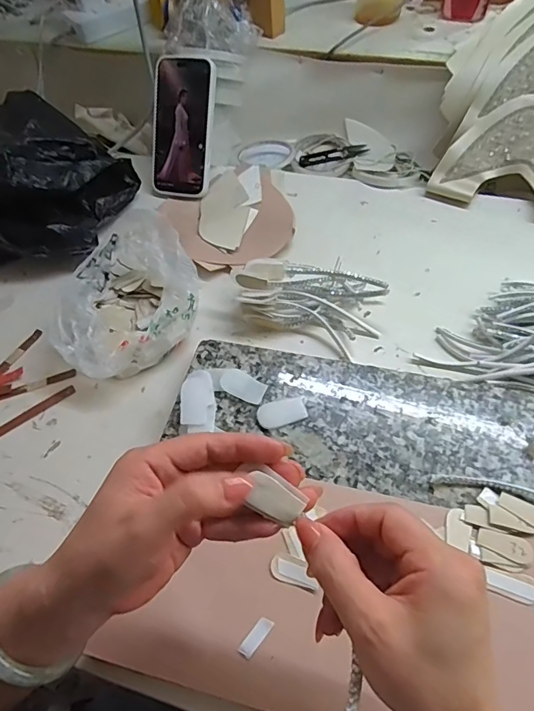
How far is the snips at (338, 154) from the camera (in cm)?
68.7
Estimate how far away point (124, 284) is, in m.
0.47
